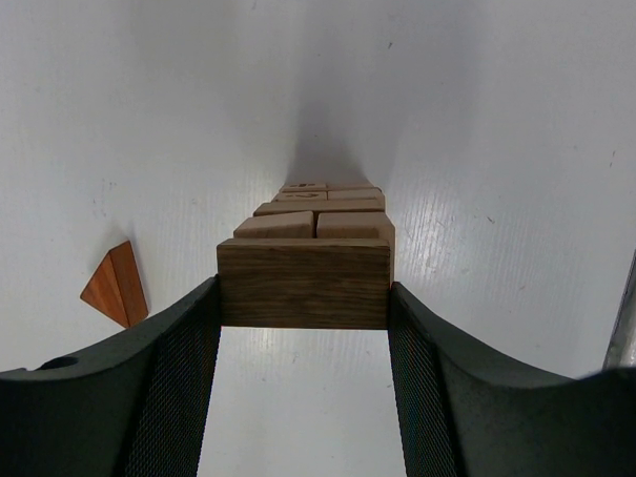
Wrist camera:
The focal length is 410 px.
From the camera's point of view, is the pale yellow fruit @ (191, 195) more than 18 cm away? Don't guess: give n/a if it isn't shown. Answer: n/a
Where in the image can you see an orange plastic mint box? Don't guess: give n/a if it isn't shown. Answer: n/a
Locate a dark brown block and estimate the distance from the camera (centimetres). Don't guess: give n/a if it isn't shown. Answer: (303, 284), 14 cm
